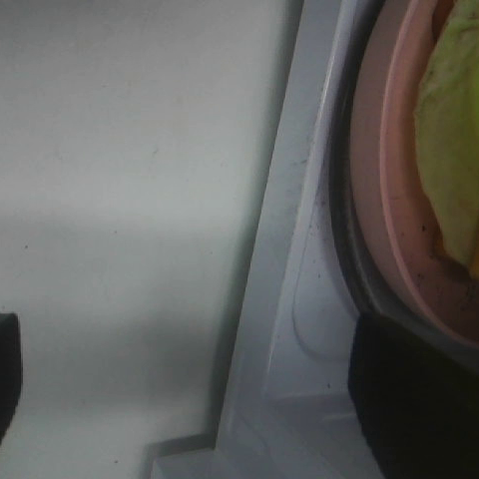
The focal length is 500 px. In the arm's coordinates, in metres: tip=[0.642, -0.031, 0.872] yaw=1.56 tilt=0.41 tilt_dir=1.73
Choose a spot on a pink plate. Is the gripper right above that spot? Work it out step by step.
Pink plate: at (469, 309)
Going straight down, the gripper lands at: (75, 213)
Error right in the picture ≈ 0.179 m
Error up in the picture ≈ -0.049 m
Picture right, in the arm's axes = (cos(yaw), sin(yaw)) = (cos(1.56), sin(1.56)) = (0.011, 1.000)
Picture up, in the arm's axes = (-sin(yaw), cos(yaw)) = (-1.000, 0.011)
Move = error right × picture right + error up × picture up = 0.179 × (0.011, 1.000) + (-0.049) × (-1.000, 0.011) = (0.051, 0.178) m
Goal = tip + move = (0.642, -0.031) + (0.051, 0.178) = (0.693, 0.147) m
Distance to move = √(0.051² + 0.178²) = 0.185 m
Lined up (within 0.02 m)? 0.185 ≥ 0.02, so no
